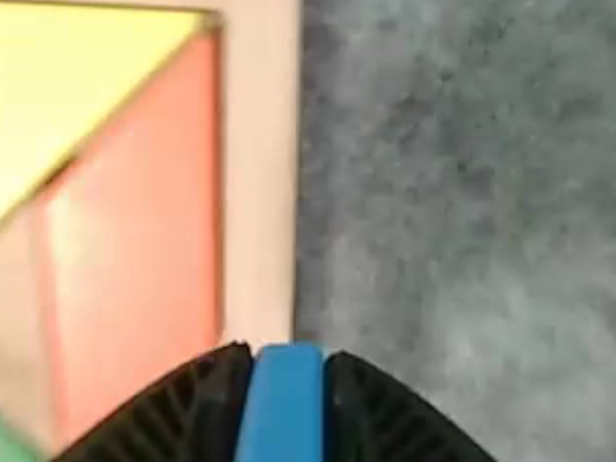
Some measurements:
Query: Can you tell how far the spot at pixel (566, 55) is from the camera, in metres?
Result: approximately 0.130 metres
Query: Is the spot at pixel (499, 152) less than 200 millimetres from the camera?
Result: yes
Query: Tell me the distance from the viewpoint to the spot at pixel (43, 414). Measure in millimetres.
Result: approximately 150 millimetres
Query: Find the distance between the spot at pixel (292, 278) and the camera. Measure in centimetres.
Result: approximately 13.7 centimetres
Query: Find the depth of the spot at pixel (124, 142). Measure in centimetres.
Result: approximately 13.0 centimetres
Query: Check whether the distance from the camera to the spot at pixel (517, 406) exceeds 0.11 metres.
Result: yes
